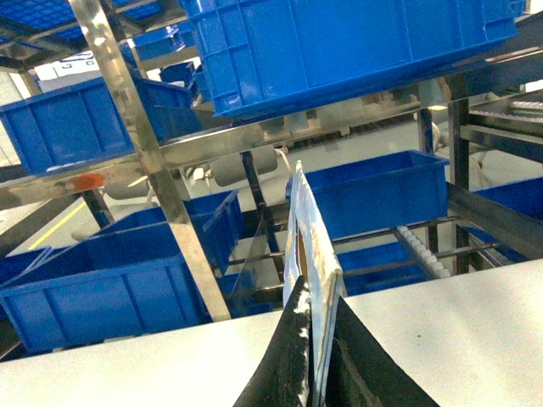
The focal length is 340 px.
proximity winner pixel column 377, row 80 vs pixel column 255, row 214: pixel column 377, row 80
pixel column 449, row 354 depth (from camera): 47.4 cm
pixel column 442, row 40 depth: 44.2 cm
